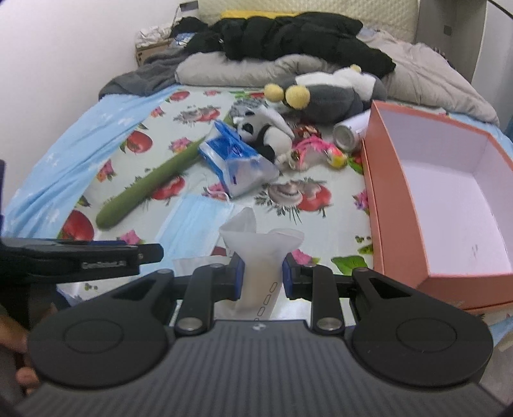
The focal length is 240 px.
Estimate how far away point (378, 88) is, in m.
0.494
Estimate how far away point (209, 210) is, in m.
0.366
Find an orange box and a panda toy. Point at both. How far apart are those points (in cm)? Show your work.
Orange box: pixel (439, 177), depth ≈ 38.9 cm
Panda toy: pixel (262, 128), depth ≈ 41.4 cm
Gap in the image plane ≈ 37.4 cm
Depth gap = 41.4 - 38.9 = 2.5 cm
Straight-line distance = sqrt(gap in the image plane^2 + depth gap^2) = sqrt(37.4^2 + 2.5^2) = 37.5 cm
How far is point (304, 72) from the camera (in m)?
0.638
